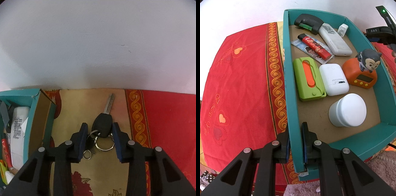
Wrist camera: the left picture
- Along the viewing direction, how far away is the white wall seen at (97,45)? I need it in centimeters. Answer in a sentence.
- The white wall seen at (97,45) sits 8.2 cm from the camera.
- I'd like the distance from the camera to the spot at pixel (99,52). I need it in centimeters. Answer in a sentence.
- The z-distance from the camera to the spot at pixel (99,52) is 9.0 cm.
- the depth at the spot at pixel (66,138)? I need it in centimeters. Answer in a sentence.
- The distance from the camera to the spot at pixel (66,138) is 11.1 cm.
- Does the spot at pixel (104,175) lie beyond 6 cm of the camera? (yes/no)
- Yes
